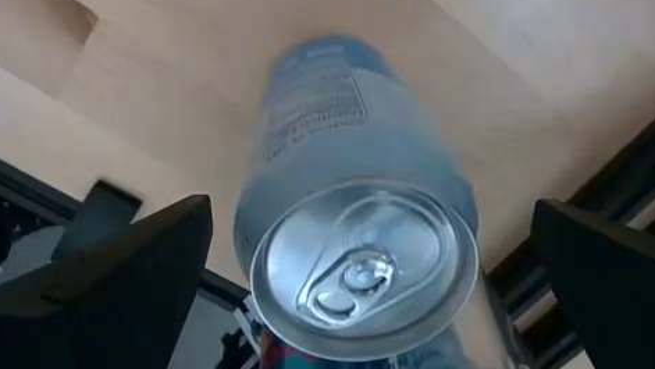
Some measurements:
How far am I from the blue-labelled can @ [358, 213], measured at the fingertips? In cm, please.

0.9 cm.

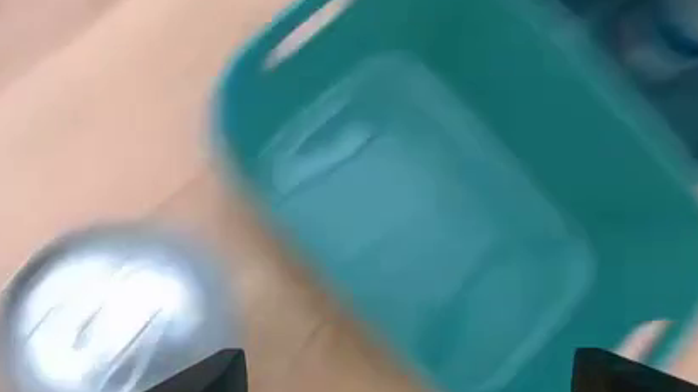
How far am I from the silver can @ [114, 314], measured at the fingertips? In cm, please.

8.2 cm.

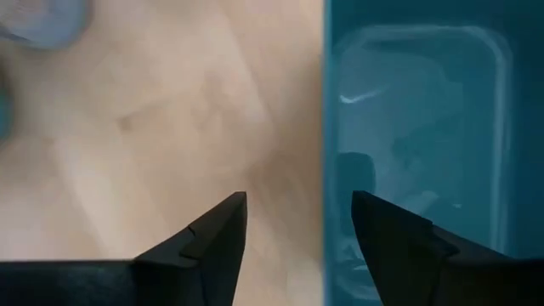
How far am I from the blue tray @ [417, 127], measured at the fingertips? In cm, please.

10.9 cm.

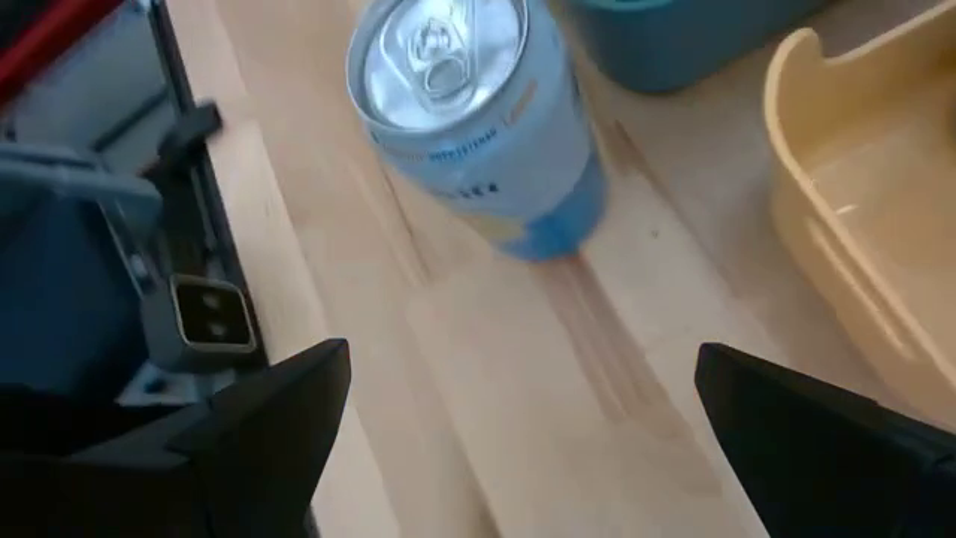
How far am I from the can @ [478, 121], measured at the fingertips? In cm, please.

6.1 cm.

